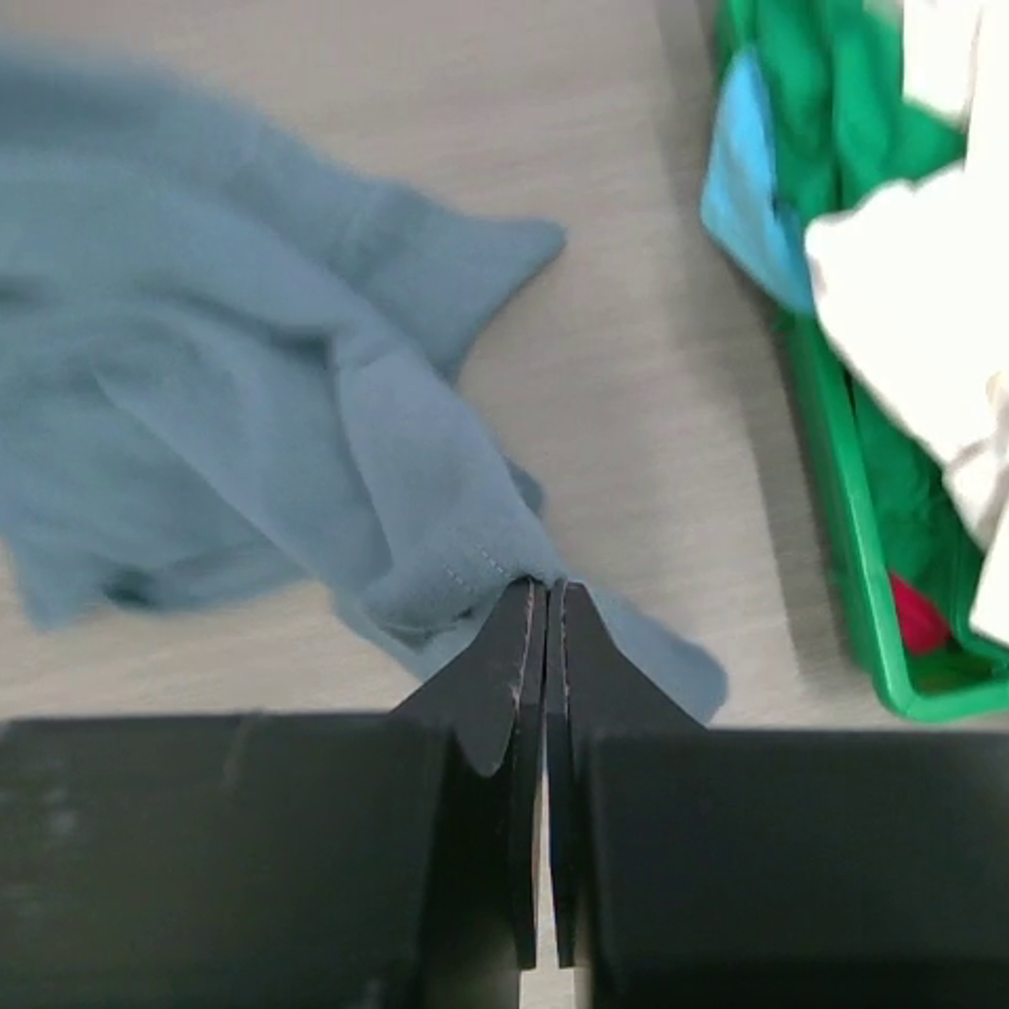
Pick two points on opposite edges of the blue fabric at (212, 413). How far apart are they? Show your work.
Real span ≈ 23.0 cm
Opposite edges: (188, 608), (251, 111)
Span in pixels = √((251 − 188)² + (608 − 111)²) = 501 px
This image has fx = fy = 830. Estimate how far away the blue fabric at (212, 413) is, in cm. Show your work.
Depth = focal length × real span / span in pixels = 830 × 23.0 / 501 = 38.1 cm
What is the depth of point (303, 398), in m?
0.351
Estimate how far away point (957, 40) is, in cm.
28.9
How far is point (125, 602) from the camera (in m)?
0.367
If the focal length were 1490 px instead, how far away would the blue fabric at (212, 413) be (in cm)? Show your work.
Depth = focal length × real span / span in pixels = 1490 × 23.0 / 501 = 68.4 cm
